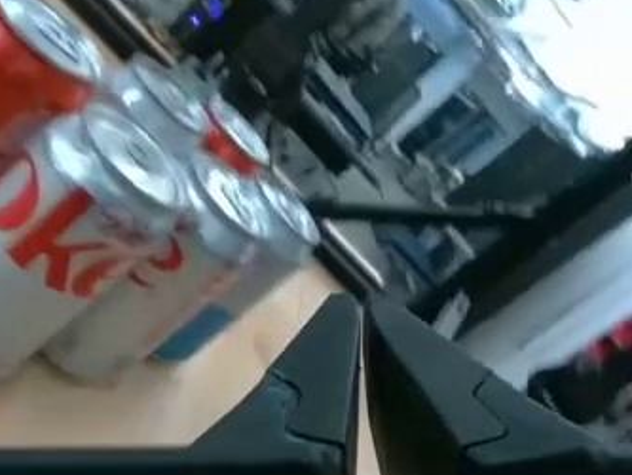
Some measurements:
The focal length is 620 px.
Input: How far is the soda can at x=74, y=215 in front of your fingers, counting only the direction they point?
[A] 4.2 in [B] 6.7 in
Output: [A]
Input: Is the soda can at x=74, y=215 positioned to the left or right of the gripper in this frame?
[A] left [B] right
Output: [A]
